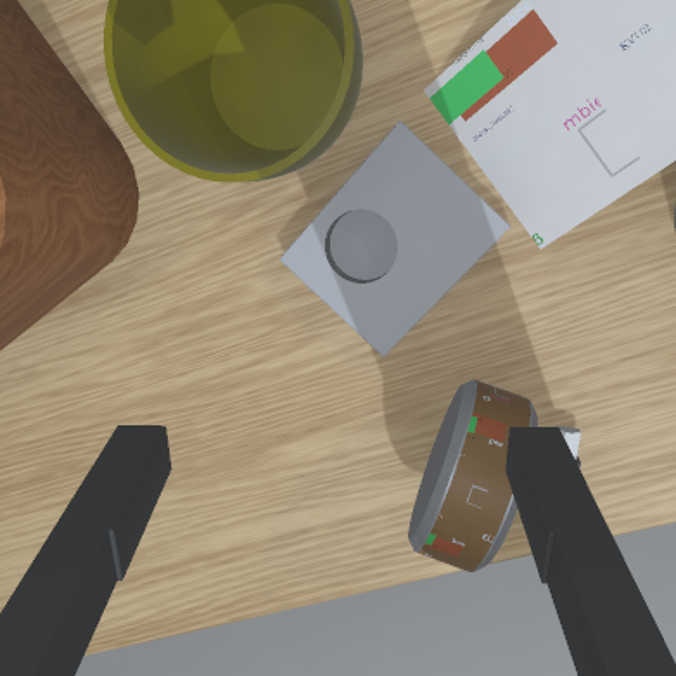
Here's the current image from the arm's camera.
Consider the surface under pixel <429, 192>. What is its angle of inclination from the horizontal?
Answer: 0 degrees
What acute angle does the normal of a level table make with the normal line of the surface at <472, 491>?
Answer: 12 degrees
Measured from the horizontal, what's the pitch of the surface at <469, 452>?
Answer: 33 degrees
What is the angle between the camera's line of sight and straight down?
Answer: 16 degrees
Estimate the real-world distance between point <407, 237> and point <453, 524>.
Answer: 135 millimetres
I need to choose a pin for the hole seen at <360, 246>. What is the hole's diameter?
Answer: 36 millimetres
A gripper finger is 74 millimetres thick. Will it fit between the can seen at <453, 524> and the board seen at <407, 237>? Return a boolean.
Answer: False
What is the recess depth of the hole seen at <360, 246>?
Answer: 14 millimetres
